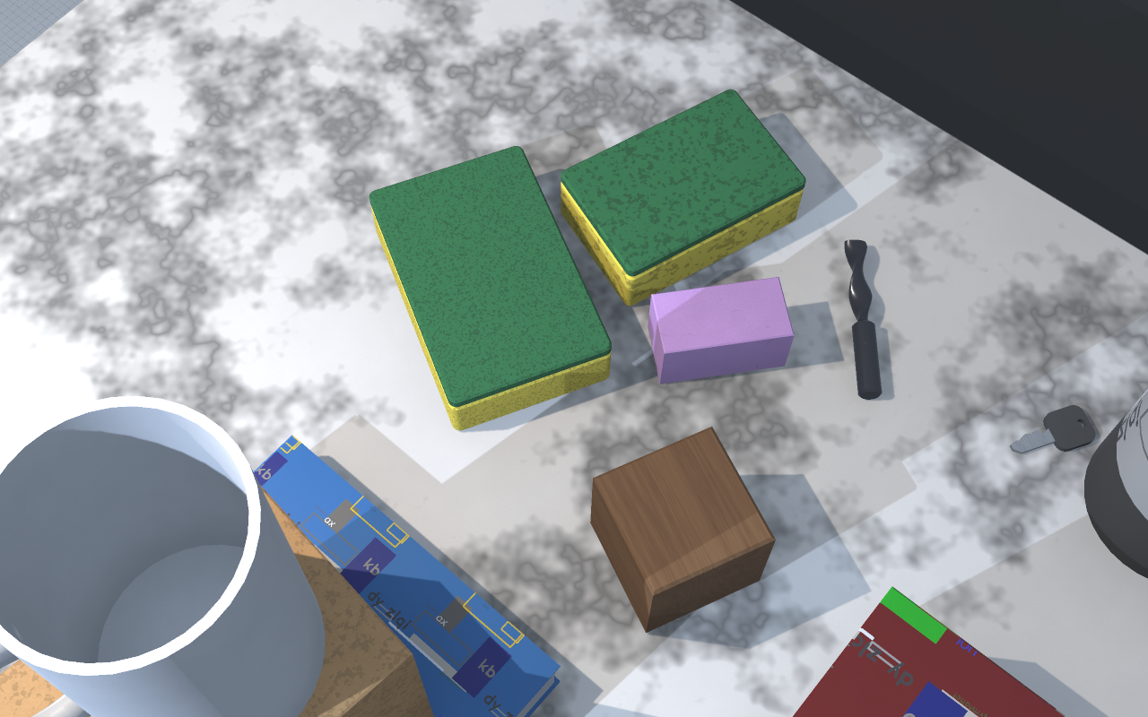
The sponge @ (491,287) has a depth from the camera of 61 centimeters.
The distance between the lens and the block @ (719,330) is 61 centimeters.
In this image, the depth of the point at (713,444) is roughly 56 centimeters.
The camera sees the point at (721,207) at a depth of 63 centimeters.
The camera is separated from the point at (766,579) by 59 centimeters.
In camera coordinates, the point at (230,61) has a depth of 71 centimeters.
